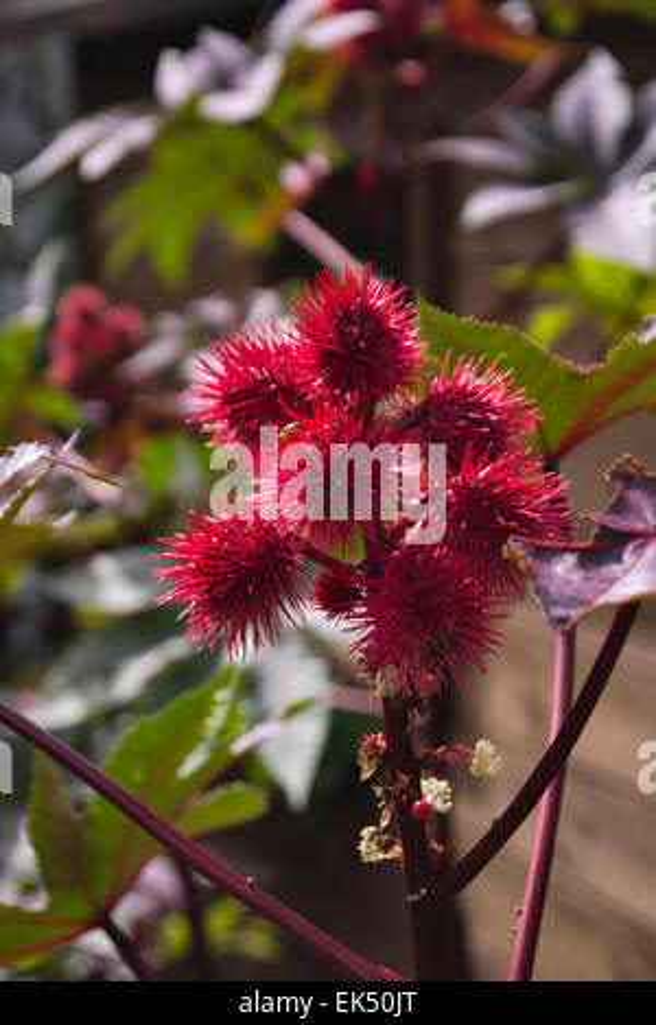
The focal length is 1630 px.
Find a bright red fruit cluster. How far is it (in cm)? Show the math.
Location: (368, 405)
Endpoints: (311, 287), (425, 693)
Apparent size = √((425 − 311)² + (693 − 287)²) = 422 px
True size ≈ 7.1 cm
Depth = focal length × true size / apparent size = 1630 × 7.1 / 422 = 27.4 cm
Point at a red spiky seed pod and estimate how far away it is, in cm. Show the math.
Location: (232, 580)
Endpoints: (162, 540), (298, 613)
Apparent size = √((298 − 162)² + (613 − 540)²) = 154 px
True size ≈ 2.6 cm
Depth = focal length × true size / apparent size = 1630 × 2.6 / 154 = 27.5 cm
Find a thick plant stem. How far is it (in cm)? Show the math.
Location: (543, 820)
Endpoints: (521, 978), (574, 628)
Apparent size = √((574 − 521)² + (978 − 628)²) = 354 px
True size ≈ 6.5 cm
Depth = focal length × true size / apparent size = 1630 × 6.5 / 354 = 29.9 cm
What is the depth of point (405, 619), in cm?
25.7
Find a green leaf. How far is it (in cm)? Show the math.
Location: (162, 774)
Endpoints: (95, 875), (235, 669)
Apparent size = √((235 − 95)² + (875 − 669)²) = 249 px
True size ≈ 5.3 cm
Depth = focal length × true size / apparent size = 1630 × 5.3 / 249 = 34.7 cm
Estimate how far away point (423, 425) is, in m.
0.275
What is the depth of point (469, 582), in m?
0.264
